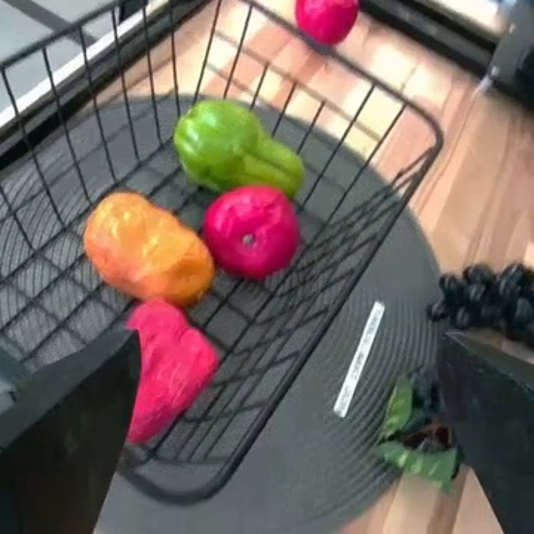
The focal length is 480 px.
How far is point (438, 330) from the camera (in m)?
0.383
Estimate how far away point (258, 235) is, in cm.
32.4
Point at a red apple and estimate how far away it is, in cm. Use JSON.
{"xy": [252, 229], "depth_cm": 32.4}
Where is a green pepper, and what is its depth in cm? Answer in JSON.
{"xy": [230, 143], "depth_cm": 34.9}
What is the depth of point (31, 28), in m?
1.594
